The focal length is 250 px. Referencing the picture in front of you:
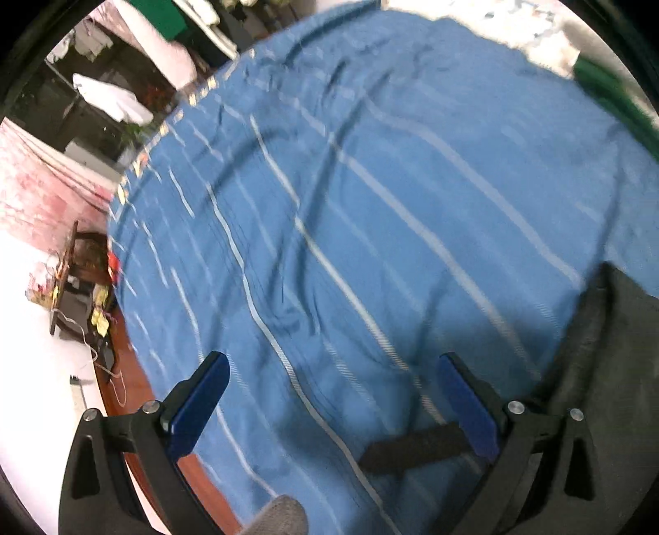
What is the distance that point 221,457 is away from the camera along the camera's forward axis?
16.2cm

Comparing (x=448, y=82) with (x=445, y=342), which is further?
(x=448, y=82)

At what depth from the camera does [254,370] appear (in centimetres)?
17.8

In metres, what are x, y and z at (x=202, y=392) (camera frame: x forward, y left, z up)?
(0.079, 0.048, -0.042)

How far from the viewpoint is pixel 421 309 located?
0.16 meters

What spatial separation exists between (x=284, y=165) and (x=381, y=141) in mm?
96

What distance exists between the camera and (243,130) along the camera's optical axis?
0.916 feet

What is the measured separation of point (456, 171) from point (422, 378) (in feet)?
0.53

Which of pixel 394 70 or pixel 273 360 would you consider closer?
pixel 273 360

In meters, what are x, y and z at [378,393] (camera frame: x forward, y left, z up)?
(0.150, -0.031, -0.074)

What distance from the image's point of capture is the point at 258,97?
302mm

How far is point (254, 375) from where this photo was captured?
17.7 cm

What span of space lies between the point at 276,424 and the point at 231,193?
0.22 m

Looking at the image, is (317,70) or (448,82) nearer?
(448,82)

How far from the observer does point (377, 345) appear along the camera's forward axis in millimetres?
159

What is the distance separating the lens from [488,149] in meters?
0.17

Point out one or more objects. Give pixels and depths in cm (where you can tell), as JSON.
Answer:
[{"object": "cluttered small stand", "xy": [82, 277]}, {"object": "dark strip", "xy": [412, 449], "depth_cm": 13.1}, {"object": "blue sheet", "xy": [371, 185], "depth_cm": 19.6}]

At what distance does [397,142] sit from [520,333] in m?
0.19
